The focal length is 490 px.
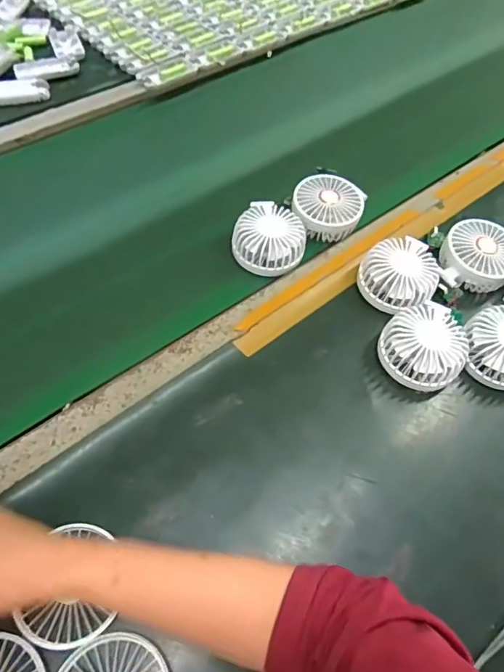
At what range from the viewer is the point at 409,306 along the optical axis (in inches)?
21.14

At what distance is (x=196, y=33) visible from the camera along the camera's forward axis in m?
0.841

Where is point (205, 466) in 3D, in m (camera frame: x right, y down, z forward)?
(-0.045, 0.126, 0.471)

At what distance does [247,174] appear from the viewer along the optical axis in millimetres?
693

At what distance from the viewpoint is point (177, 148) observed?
2.299 feet

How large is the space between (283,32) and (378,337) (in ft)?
2.082

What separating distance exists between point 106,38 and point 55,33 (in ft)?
0.272

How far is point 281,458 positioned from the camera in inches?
19.03

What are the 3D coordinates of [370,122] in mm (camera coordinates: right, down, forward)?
(180, -326, 744)

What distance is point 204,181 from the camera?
0.681 m

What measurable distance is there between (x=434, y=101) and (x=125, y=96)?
0.490 metres

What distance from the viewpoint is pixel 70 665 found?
0.375m

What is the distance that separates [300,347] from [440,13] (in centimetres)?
85.8

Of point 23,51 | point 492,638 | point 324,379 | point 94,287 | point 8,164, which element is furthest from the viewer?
point 23,51

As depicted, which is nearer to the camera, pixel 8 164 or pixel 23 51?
pixel 8 164

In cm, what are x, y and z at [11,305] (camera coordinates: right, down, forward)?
(-27.2, -3.4, 55.3)

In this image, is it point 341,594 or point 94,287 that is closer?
point 341,594

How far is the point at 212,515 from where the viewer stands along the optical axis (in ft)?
1.468

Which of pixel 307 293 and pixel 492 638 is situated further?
pixel 307 293

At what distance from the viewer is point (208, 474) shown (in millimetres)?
468

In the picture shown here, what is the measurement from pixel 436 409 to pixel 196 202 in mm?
403

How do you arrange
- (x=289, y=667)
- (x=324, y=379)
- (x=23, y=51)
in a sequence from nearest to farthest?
(x=289, y=667) → (x=324, y=379) → (x=23, y=51)

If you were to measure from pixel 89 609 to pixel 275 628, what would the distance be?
0.534 feet
